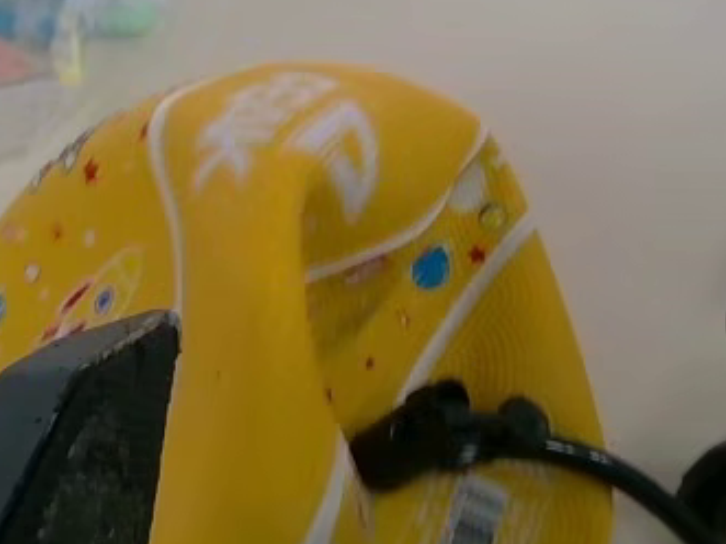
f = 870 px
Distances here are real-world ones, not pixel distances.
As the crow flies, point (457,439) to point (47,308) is 3.7 inches.
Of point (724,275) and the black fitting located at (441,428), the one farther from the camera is point (724,275).
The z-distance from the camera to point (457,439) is 7.8 inches.
